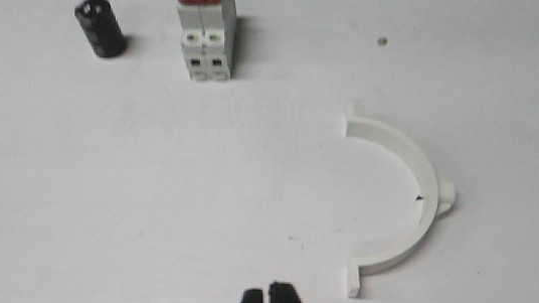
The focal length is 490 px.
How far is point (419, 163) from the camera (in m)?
0.357
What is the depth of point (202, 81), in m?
0.423
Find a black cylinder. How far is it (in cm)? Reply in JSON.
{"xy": [95, 15], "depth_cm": 40.3}
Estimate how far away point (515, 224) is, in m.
0.345
